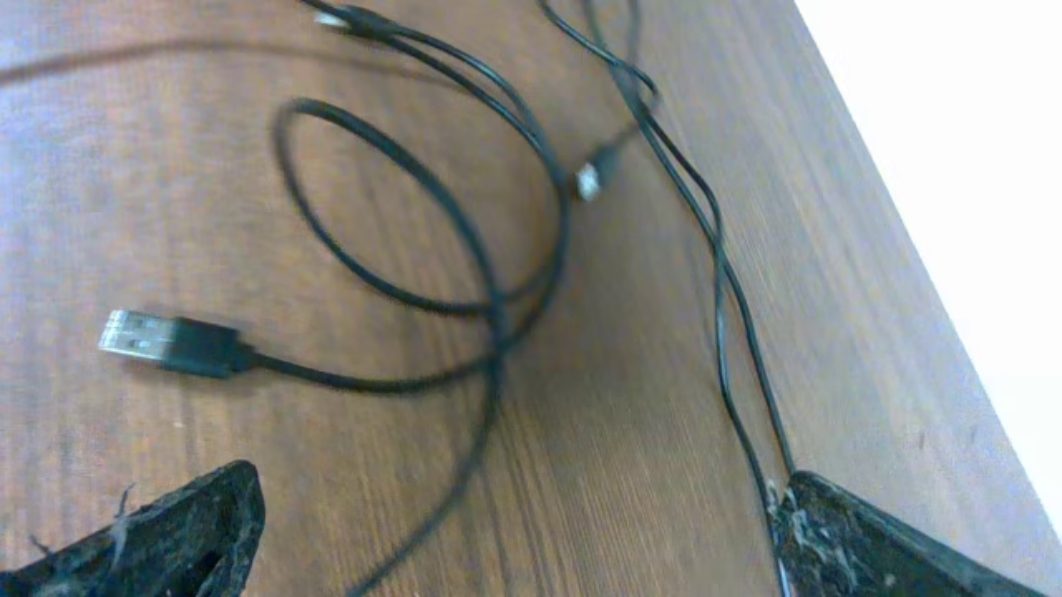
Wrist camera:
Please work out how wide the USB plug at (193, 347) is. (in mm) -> That'd be about 14 millimetres.
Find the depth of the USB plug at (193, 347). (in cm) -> The USB plug at (193, 347) sits about 15 centimetres away.
